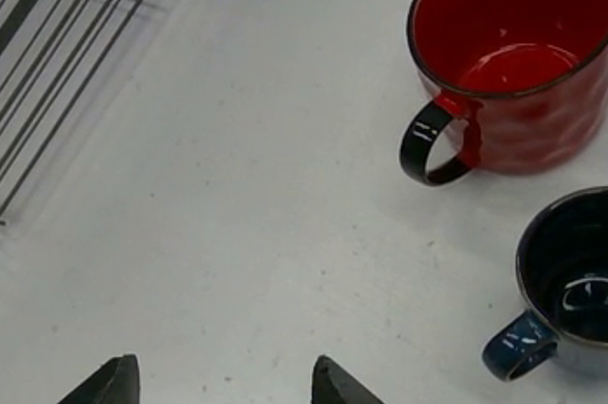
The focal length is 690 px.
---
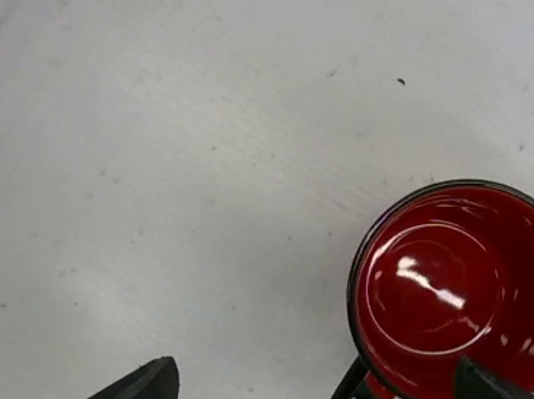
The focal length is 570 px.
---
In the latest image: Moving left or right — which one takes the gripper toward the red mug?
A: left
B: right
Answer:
B
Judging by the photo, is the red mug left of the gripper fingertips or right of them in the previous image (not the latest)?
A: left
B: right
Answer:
B
